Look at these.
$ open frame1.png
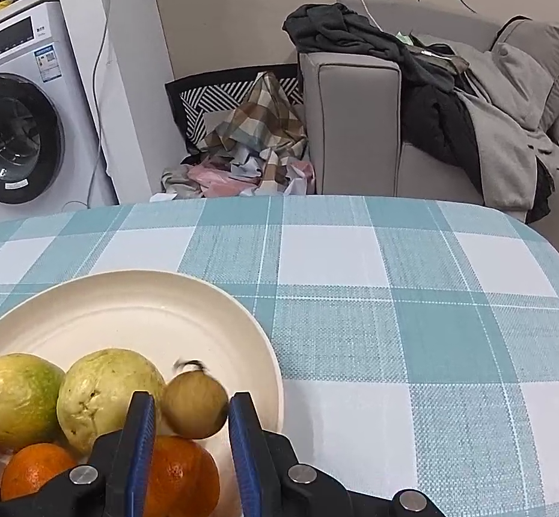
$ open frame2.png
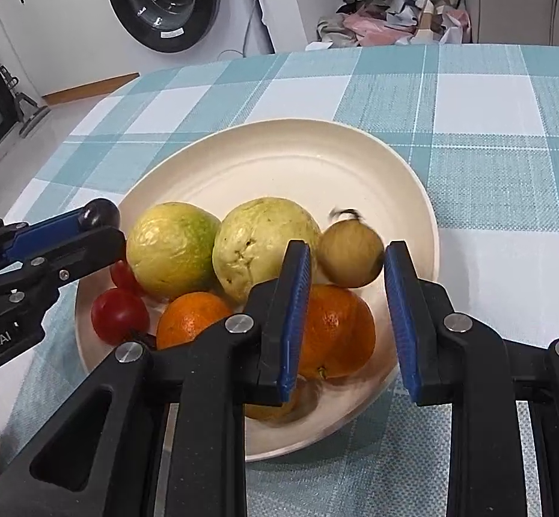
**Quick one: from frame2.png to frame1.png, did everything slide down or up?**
down

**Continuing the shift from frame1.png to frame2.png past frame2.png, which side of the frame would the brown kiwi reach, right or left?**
right

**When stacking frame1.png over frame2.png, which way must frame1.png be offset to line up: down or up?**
up

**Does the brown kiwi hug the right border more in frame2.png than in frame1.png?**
yes

